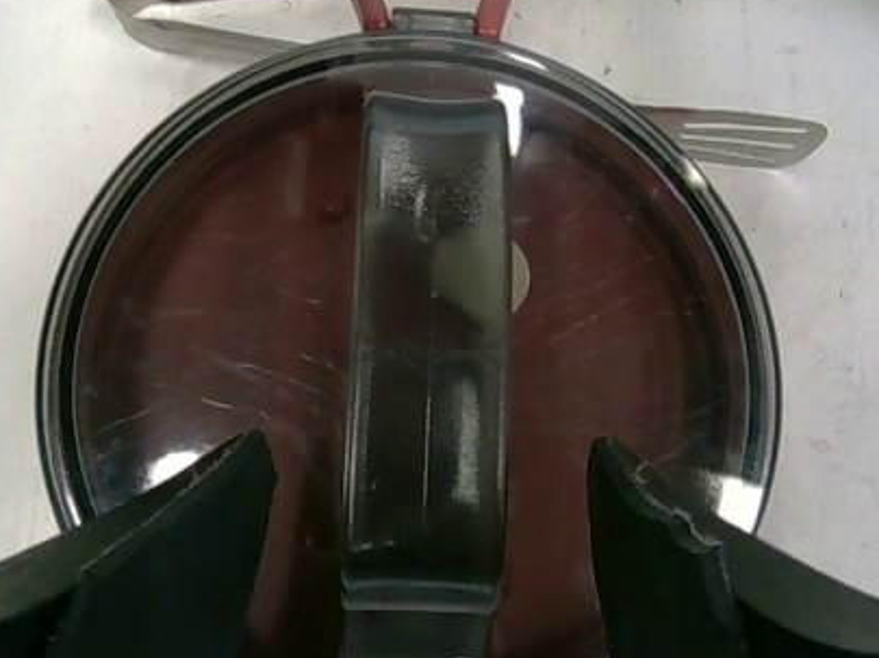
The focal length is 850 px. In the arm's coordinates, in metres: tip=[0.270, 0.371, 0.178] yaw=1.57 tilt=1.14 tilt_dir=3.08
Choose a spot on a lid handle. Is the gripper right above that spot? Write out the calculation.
Lid handle: at (430, 326)
Where the gripper would land: (427, 457)
Offset right in the picture: about -0.002 m
Offset up in the picture: about 0.016 m
Picture right, in the arm's axes = (cos(yaw), sin(yaw)) = (cos(1.57), sin(1.57)) = (0.001, 1.000)
Picture up, in the arm's axes = (-sin(yaw), cos(yaw)) = (-1.000, 0.001)
Move = offset right * picture right + offset up * picture up = -0.002 * (0.001, 1.000) + 0.016 * (-1.000, 0.001) = (-0.016, -0.002) m
Target = tip + move = (0.270, 0.371) + (-0.016, -0.002) = (0.254, 0.369) m
Length of the move = sqrt((-0.016)^2 + (-0.002)^2) = 0.016 m
Lined up (within 0.02 m)? 0.016 < 0.02, so yes
